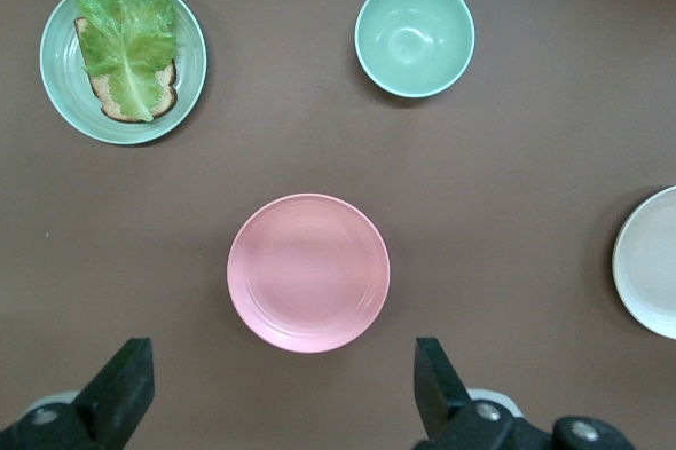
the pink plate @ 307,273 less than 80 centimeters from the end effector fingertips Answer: yes
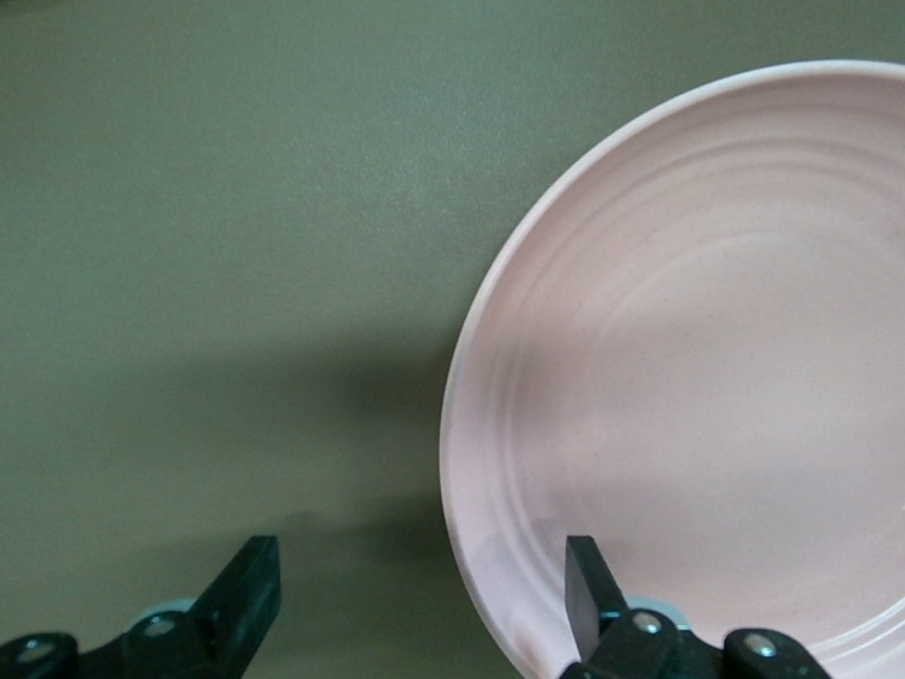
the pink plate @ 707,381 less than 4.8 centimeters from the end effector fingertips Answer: no
